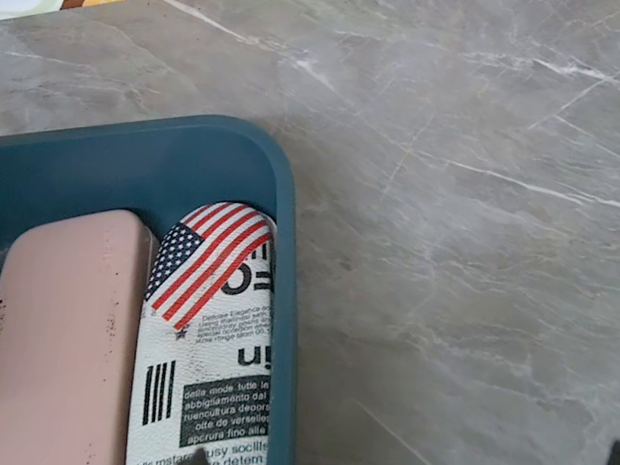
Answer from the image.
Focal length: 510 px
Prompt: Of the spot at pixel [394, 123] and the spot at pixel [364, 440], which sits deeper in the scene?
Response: spot at pixel [394, 123]

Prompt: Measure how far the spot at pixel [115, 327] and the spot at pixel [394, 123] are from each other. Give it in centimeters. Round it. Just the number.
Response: 20

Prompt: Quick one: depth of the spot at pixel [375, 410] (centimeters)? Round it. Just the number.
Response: 25

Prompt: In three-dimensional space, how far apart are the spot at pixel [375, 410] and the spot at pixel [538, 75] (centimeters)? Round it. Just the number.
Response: 24

